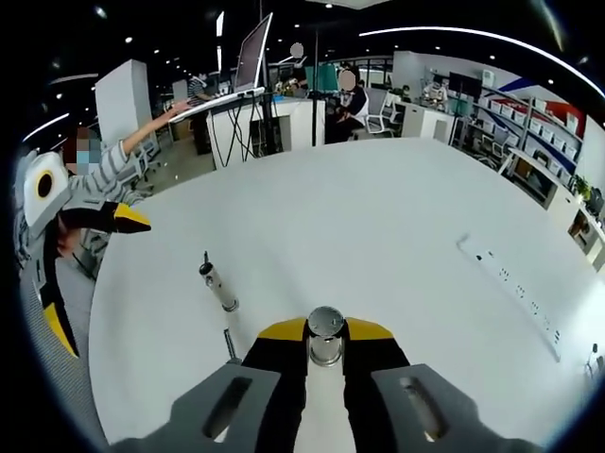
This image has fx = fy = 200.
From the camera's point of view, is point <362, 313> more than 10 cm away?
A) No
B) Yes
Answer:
B)
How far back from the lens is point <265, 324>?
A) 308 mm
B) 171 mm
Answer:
B)
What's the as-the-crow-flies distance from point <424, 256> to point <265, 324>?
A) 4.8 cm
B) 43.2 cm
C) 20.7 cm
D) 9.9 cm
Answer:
C)
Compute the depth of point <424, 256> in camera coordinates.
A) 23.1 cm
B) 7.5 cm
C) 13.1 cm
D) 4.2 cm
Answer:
A)
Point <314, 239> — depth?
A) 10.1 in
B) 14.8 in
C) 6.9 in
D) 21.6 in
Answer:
A)
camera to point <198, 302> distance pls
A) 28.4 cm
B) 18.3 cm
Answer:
B)
